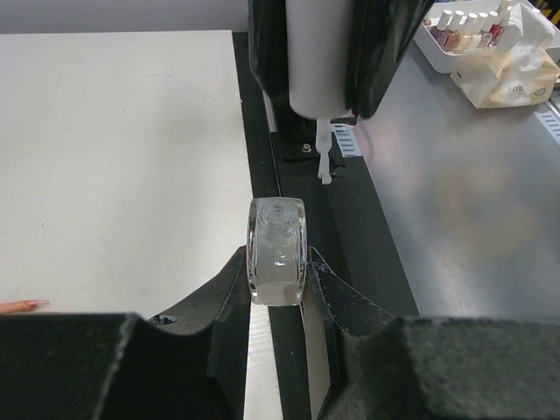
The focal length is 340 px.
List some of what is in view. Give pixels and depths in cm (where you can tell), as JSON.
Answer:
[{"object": "crumpled tissue packet", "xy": [516, 73], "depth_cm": 55.9}, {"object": "small clear glass bottle", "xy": [277, 249]}]

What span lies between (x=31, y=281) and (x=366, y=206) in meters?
0.405

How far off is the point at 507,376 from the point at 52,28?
843 mm

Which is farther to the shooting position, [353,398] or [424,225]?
[424,225]

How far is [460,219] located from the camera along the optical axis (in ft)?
1.523

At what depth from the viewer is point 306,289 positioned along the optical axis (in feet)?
0.391

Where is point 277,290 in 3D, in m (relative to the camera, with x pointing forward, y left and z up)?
(0.125, 0.002, -0.027)

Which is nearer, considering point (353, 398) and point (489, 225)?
point (353, 398)

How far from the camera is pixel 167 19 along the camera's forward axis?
673mm

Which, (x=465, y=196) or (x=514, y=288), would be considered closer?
(x=514, y=288)

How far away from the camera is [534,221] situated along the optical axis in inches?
18.53

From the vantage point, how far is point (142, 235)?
41.6 cm

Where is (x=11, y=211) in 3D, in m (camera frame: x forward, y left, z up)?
(0.421, 0.335, 0.005)

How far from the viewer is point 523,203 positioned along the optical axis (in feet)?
1.597

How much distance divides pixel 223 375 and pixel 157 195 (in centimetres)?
41.2

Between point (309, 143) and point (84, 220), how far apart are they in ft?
1.044

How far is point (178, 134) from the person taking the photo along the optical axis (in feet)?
1.676

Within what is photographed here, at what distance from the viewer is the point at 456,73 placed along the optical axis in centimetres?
61.8
